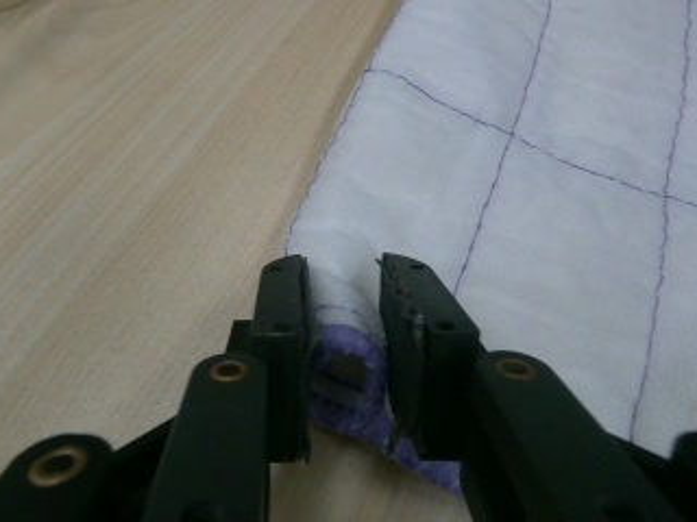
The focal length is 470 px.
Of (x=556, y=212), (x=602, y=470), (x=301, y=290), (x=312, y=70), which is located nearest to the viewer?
(x=602, y=470)

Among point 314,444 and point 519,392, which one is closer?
point 519,392

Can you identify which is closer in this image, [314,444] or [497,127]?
[314,444]

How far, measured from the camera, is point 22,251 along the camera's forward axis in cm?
11.2

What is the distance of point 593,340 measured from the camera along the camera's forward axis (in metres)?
0.105

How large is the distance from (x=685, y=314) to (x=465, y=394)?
89 millimetres

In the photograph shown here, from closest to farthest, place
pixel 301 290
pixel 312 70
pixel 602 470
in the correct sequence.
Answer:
1. pixel 602 470
2. pixel 301 290
3. pixel 312 70

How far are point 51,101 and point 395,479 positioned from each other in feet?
0.464

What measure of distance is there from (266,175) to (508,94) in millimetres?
83

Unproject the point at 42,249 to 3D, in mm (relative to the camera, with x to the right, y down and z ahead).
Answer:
(-78, -3, 113)

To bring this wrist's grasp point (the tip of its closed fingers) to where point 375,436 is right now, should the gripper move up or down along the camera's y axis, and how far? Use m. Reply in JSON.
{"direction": "down", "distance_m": 0.028}

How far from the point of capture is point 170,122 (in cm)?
13.6

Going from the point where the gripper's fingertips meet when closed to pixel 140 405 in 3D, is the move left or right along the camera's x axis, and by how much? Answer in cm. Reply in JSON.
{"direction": "left", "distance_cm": 4.5}

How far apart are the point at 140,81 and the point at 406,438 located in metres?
0.128

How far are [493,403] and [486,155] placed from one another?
0.289 ft

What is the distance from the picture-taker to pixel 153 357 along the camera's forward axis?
0.343 ft

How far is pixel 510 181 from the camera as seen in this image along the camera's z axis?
0.131 m

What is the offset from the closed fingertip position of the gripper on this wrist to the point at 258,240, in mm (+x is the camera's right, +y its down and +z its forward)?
(-23, -13, 8)

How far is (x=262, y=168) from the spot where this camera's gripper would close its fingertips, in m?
0.045

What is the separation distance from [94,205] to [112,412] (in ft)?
0.181

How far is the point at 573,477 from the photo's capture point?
0.053 meters

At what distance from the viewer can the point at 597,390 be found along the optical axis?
0.326ft

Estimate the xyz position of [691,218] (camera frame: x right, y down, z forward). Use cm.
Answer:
(9.9, -1.2, 14.6)

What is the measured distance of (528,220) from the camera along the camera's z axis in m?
0.125

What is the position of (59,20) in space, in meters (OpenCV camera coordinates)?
(-0.097, -0.081, 0.150)

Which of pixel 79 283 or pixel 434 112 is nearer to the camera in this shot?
pixel 79 283

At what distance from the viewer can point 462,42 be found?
0.517 feet
